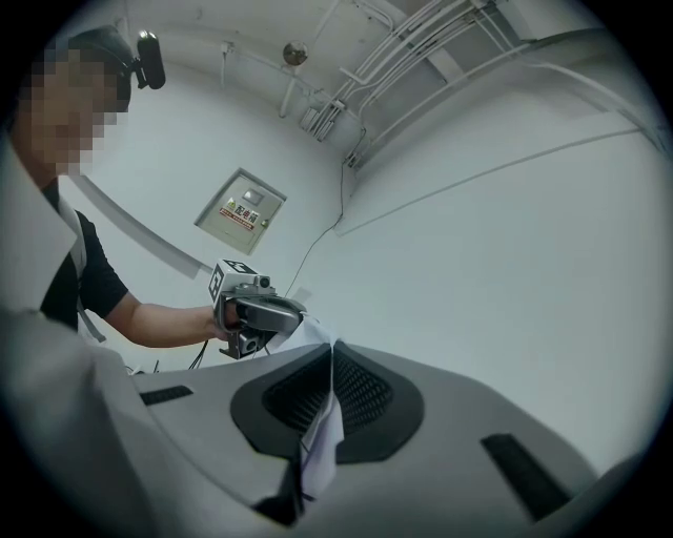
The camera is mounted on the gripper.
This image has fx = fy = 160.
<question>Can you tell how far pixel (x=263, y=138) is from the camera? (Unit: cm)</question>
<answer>112.9 cm</answer>
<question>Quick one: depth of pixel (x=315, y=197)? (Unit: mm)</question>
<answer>1318 mm</answer>
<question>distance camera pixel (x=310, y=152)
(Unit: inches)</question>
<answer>52.9 in</answer>
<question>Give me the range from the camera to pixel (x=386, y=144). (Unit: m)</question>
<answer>1.190 m</answer>
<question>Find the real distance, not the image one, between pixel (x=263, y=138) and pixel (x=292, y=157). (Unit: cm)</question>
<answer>33.5 cm</answer>
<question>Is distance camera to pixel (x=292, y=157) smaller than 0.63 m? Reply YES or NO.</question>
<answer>NO</answer>
